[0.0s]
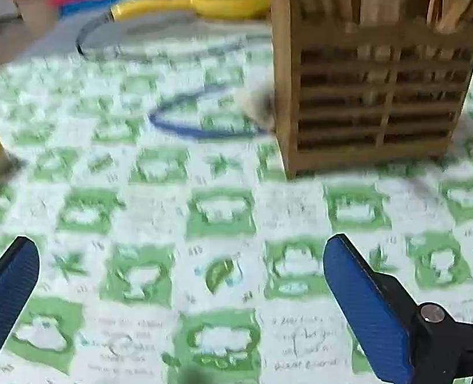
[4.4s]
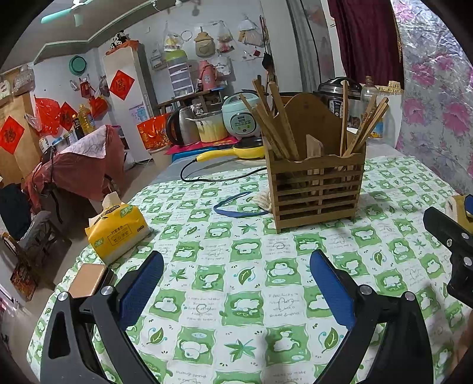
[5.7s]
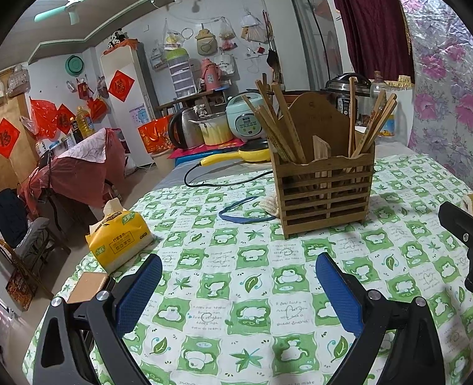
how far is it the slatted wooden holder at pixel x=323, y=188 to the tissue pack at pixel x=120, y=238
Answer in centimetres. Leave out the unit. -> 32
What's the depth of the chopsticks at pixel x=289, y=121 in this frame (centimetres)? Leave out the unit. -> 19
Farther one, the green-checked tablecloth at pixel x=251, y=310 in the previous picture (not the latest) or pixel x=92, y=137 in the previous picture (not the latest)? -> pixel x=92, y=137 in the previous picture (not the latest)
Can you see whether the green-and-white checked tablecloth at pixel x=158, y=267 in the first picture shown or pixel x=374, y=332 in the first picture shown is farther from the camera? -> green-and-white checked tablecloth at pixel x=158, y=267 in the first picture shown
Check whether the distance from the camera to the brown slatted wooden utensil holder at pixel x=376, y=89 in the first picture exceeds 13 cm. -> yes
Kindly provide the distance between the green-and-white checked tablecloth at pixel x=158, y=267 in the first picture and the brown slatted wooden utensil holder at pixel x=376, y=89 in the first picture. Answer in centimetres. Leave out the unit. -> 17
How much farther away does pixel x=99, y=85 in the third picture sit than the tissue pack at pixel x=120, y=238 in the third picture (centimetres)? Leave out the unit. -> 162
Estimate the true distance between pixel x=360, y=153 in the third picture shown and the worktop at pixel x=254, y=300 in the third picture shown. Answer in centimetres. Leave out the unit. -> 23
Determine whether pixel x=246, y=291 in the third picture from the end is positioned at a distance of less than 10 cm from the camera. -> no
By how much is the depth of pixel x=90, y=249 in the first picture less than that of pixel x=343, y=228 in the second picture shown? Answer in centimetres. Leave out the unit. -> 4
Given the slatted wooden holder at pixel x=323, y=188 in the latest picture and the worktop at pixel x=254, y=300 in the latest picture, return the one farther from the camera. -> slatted wooden holder
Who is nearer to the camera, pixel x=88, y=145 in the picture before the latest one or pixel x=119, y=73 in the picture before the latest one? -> pixel x=88, y=145 in the picture before the latest one
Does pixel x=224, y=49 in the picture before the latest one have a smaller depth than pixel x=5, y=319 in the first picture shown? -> no
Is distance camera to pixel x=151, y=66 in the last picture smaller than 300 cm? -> yes
